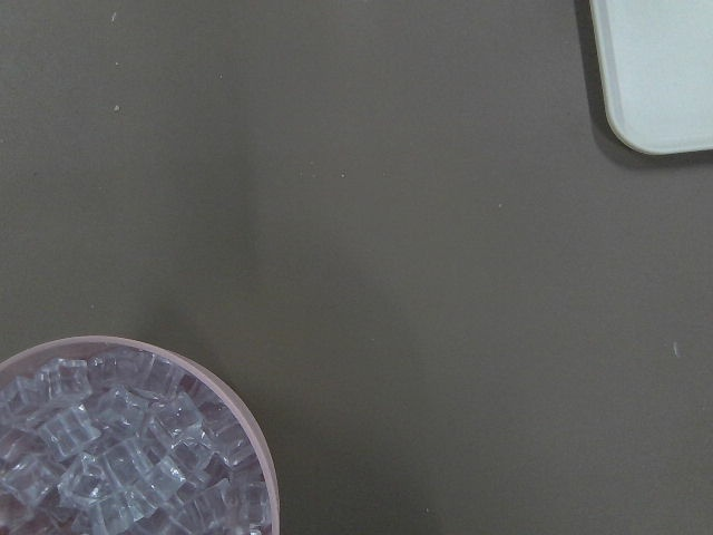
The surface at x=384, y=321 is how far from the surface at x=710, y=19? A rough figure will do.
Close to 0.32 metres.
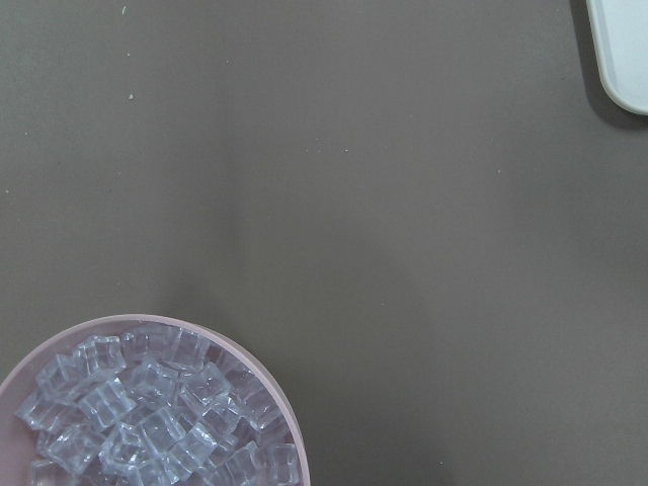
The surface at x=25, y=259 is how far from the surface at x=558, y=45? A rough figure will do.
Close to 0.44 metres.
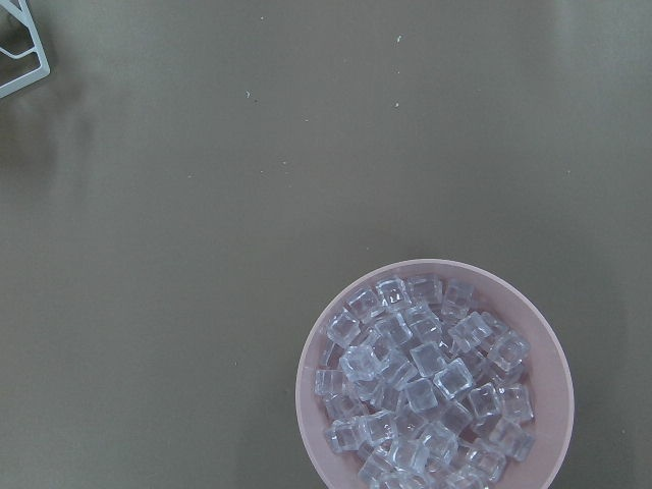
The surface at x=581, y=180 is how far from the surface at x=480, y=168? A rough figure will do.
Close to 0.09 metres.
